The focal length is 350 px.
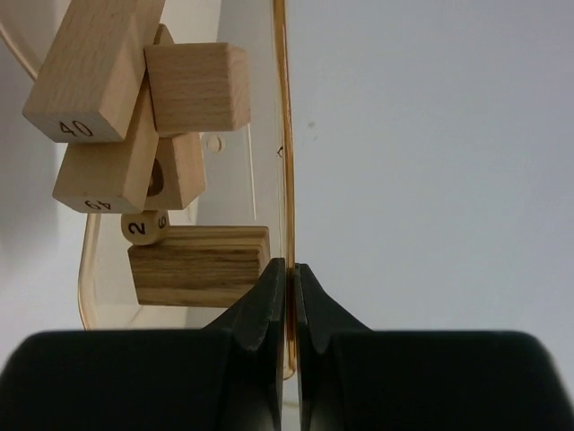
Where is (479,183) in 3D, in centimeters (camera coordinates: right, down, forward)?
(28.9, -5.6, 54.6)

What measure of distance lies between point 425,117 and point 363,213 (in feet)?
0.578

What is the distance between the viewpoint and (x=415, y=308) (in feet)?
2.217

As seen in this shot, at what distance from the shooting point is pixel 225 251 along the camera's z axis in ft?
0.454

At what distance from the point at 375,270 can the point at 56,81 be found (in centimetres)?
60.0

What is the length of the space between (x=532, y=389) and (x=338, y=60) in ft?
1.660

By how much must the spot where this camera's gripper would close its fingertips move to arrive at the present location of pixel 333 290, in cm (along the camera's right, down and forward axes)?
(7.8, 11.3, 52.4)

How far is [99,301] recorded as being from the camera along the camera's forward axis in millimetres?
244

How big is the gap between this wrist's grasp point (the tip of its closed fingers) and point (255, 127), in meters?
0.400

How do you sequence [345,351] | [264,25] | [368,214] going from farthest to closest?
[368,214]
[264,25]
[345,351]

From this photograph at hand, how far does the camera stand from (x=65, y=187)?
0.359 ft

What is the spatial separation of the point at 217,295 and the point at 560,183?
0.583m

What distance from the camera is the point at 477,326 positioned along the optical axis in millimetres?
679

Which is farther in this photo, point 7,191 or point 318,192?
point 318,192

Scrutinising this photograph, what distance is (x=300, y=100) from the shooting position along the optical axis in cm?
50.7

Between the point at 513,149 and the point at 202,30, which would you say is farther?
the point at 513,149

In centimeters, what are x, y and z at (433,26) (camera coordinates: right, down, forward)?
(18.1, -24.9, 45.1)

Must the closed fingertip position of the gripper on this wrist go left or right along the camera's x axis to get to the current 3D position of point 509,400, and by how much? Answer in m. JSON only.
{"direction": "right", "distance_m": 0.021}

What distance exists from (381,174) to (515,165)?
19.7cm

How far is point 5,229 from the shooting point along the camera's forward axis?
0.484 feet

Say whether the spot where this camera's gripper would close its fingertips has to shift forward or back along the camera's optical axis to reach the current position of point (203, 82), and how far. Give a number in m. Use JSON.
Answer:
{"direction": "back", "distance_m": 0.033}

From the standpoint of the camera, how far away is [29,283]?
17.1cm

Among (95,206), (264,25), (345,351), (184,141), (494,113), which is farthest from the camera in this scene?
(494,113)

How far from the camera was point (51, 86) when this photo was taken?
9.9 cm

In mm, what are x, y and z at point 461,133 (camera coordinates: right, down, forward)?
(246, -127, 513)

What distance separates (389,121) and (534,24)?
0.207 metres

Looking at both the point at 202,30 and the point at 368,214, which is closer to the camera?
the point at 202,30
